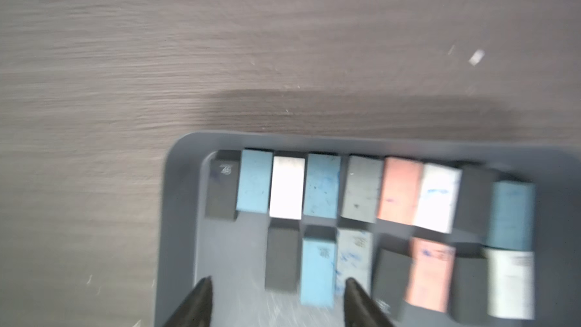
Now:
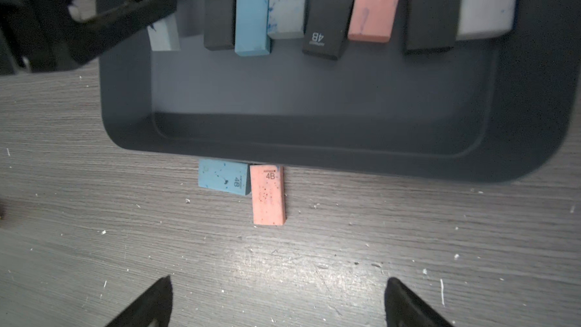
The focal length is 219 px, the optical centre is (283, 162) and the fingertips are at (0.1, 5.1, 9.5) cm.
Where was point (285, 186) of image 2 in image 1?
out of view
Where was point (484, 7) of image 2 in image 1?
[512, 300]
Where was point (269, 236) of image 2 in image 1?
out of view
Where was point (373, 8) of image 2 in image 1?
[429, 288]
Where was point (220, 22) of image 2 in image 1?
[283, 271]
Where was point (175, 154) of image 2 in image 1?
out of view
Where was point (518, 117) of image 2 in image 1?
out of view
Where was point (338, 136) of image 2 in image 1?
out of view
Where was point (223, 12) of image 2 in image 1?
[286, 262]
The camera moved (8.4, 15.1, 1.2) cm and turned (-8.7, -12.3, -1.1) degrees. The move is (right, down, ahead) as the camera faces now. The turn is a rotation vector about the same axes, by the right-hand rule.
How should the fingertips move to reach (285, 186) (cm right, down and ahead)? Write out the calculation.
In image 1: out of view, so can't triangulate
Estimated depth: about 17.1 cm
Right of the camera: about 0.2 cm
Down from the camera: about 1.7 cm
Offset = (right, down, depth) - fingertips = (0.2, 1.7, 17.1) - (0.1, 5.1, 9.5) = (0.1, -3.4, 7.6) cm
Would the fingertips close on that exact spot? no
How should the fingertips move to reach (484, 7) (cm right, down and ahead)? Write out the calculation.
In image 1: (512, 300)
Lens distortion: small
Corrected for the turn = (512, 300) rotated by (8.7, 12.3, 1.1) degrees = (604, 295)
Parallax in y = 295 - 7 = 288 px
Pixels from centre = 295 - 162 = 133 px
Depth = (focal length * move down - pixels from centre * move ahead) / parallax = (219 * 15.1 - 133 * 1.2) / 288 = (3306.9 - 159.6) / 288 = 3147.3 / 288 = 10.9 cm
Right of the camera: about 10.1 cm
Down from the camera: about -7.2 cm
Offset = (right, down, depth) - fingertips = (10.1, -7.2, 10.9) - (0.1, 5.1, 9.5) = (10.0, -12.3, 1.4) cm
Would the fingertips close on that exact spot? no
